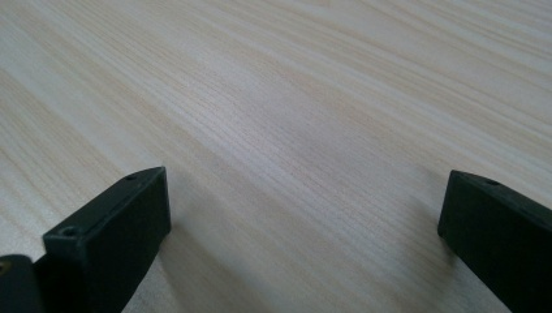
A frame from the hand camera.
- Pixel <527, 133> nearer to the lens than pixel <240, 284>? Reply YES or NO.
= NO
- is pixel <162, 43> nearer to camera compared to pixel <38, 192>
Reply YES or NO.
= NO
- Now find how far pixel <240, 284> is from pixel <527, 133>. I need it in cm. A rough figure will do. Just the number.
= 13
- Is the gap between the camera and pixel <337, 179> smaller than 5 cm? Reply YES or NO.
= NO
- how far away is pixel <331, 52> from the camera in this shot
I need it in cm. A rough figure will do. Just the number.
= 14
